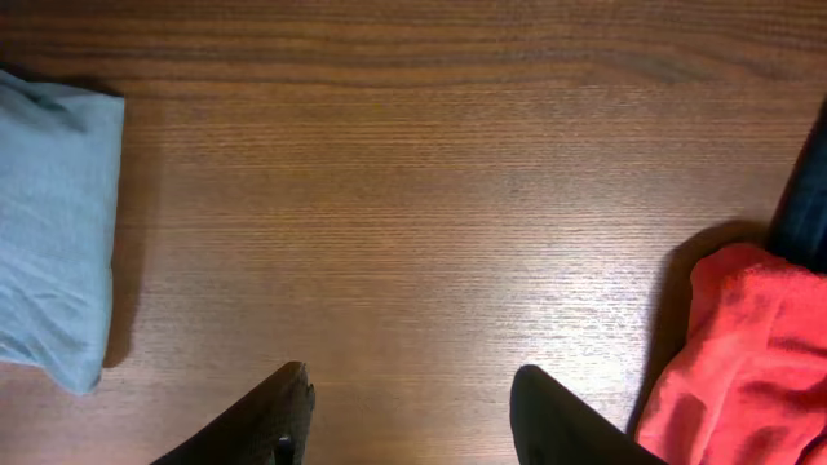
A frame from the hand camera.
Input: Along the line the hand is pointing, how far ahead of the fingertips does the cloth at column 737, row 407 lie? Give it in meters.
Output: 0.100 meters
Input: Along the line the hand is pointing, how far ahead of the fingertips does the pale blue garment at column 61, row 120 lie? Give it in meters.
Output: 0.129 meters
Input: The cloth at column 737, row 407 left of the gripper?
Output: No
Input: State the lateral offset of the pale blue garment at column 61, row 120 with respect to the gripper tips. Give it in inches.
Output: Left: 6.6 inches
